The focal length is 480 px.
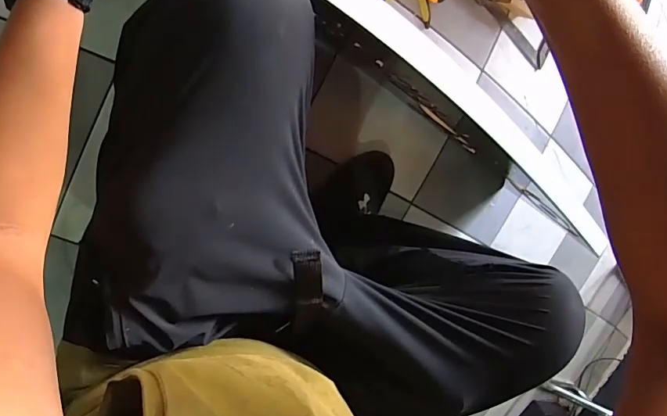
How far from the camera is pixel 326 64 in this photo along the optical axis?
0.755 meters

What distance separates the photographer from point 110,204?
34.7 cm

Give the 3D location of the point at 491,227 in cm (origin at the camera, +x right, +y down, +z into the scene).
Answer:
(38.8, 4.5, 112.0)

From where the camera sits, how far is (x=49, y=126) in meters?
0.291

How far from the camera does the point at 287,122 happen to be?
1.225 ft

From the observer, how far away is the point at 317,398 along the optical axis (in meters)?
0.355

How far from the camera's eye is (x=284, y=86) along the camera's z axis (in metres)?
0.360

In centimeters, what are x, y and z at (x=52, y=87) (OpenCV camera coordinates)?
(-19.0, -8.7, 28.6)

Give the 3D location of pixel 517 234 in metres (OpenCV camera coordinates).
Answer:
(0.479, 0.065, 1.167)

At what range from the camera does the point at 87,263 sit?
1.194 ft

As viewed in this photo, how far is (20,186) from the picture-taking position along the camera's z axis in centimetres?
26.8

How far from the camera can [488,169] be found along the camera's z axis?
101.9cm
